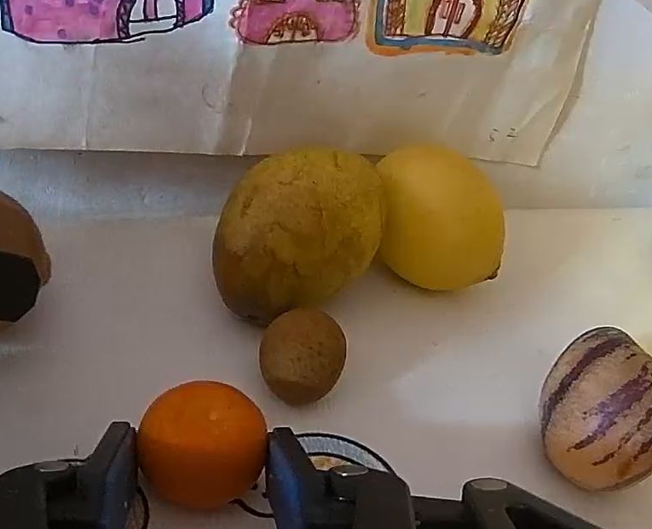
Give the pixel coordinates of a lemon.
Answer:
(441,216)

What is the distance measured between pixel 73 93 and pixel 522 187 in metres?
0.235

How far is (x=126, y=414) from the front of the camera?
0.172 meters

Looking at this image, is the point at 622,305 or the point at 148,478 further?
the point at 622,305

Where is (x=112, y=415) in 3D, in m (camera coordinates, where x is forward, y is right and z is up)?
(0.169, -0.059, -0.043)

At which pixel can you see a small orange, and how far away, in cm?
[203,442], 12.8 cm

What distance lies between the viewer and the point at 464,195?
0.235m

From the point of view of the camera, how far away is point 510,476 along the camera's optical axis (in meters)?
0.189

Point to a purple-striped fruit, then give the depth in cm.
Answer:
(609, 408), 17.2 cm

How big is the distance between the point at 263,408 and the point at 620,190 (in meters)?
0.291

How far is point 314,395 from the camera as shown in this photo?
18.7cm

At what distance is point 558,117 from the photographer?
1.037ft

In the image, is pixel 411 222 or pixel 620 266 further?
pixel 620 266

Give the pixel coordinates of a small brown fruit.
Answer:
(302,357)

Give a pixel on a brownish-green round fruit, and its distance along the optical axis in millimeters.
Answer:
[297, 233], 199 millimeters

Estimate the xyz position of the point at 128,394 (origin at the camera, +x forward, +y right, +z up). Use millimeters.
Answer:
(177, -57, -38)

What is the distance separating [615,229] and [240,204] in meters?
0.251

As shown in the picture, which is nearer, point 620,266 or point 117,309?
point 117,309

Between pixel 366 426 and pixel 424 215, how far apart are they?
0.267 ft

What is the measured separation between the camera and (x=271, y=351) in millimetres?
186

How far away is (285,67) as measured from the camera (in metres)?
0.227

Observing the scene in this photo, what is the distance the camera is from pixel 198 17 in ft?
0.670
